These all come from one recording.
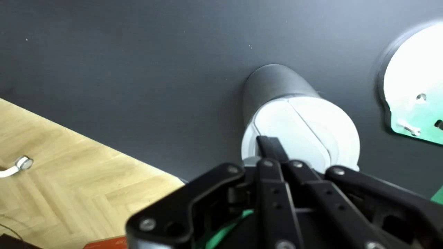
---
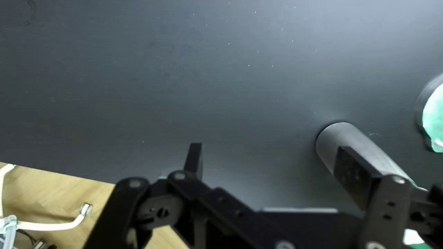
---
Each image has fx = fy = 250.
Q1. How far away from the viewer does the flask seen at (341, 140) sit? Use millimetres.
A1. 468 millimetres

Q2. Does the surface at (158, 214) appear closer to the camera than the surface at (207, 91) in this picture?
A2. yes

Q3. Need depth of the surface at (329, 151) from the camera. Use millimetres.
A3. 485 millimetres

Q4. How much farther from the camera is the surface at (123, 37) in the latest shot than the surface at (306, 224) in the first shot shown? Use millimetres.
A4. 395 millimetres

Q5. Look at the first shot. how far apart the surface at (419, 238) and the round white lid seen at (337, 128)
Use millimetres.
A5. 101 millimetres

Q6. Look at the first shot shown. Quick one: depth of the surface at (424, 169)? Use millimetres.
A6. 438 millimetres

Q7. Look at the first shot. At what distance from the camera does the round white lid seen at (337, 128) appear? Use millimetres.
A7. 185 millimetres

